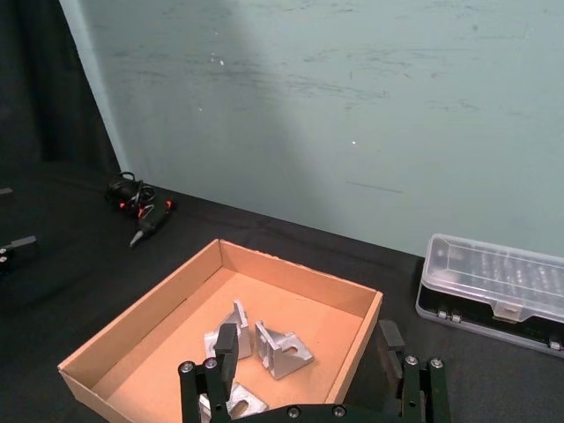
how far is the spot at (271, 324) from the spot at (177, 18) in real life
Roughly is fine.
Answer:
~29 in
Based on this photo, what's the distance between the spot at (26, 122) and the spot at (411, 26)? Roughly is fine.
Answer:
~33 in
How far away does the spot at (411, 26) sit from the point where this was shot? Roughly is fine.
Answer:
~22 in
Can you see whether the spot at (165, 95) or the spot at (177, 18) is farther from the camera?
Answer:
The spot at (165, 95)
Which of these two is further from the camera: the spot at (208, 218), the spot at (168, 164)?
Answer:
The spot at (168, 164)
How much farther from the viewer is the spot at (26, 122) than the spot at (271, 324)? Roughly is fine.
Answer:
~18 in
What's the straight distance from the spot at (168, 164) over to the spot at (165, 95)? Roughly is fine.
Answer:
~8 in
